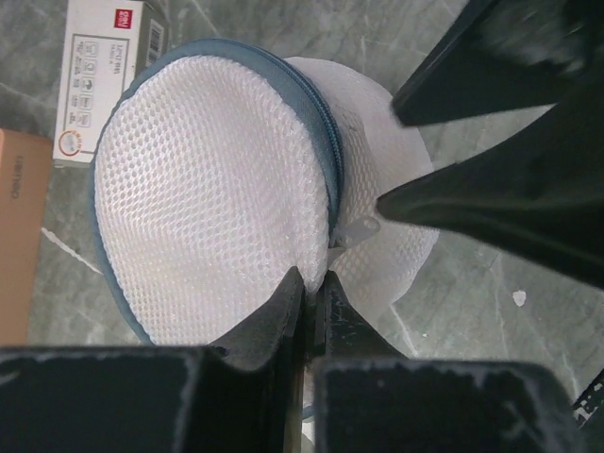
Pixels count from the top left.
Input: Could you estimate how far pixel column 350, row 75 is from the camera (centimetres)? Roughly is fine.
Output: It's about 19 centimetres away.
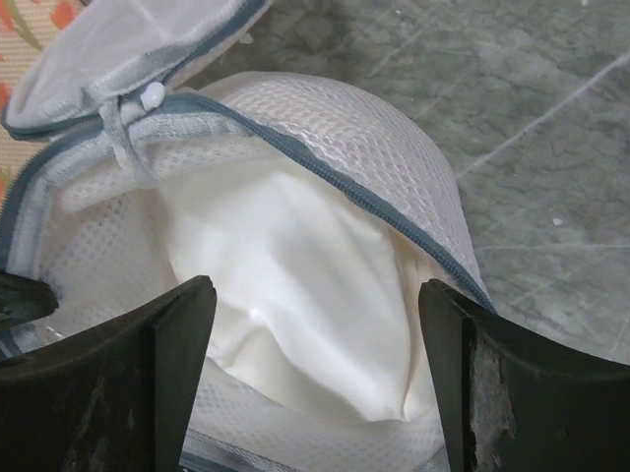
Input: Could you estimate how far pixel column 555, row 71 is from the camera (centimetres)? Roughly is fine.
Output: It's about 21 centimetres away.
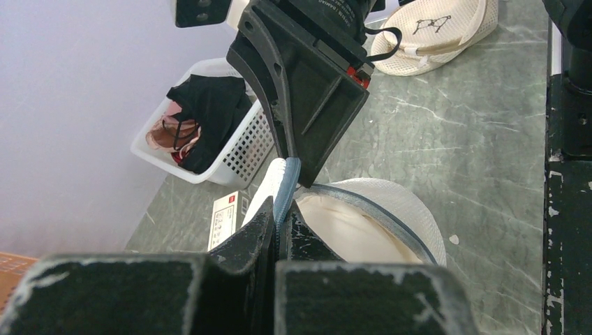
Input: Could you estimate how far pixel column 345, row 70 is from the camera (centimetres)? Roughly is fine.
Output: It's about 21 centimetres away.
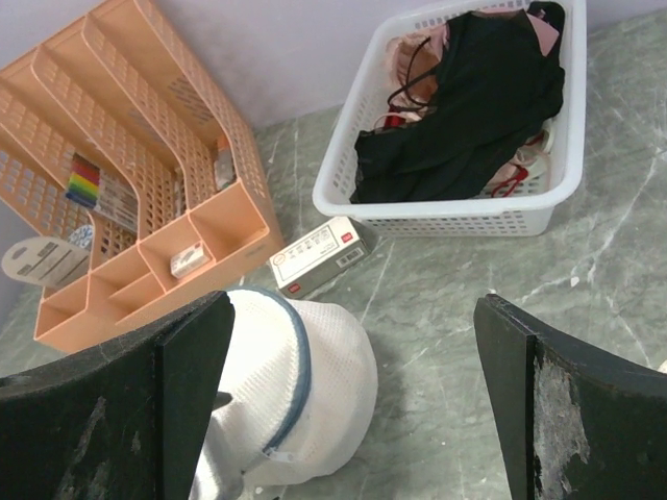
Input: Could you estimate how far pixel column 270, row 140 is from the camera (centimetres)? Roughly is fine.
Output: It's about 78 centimetres away.
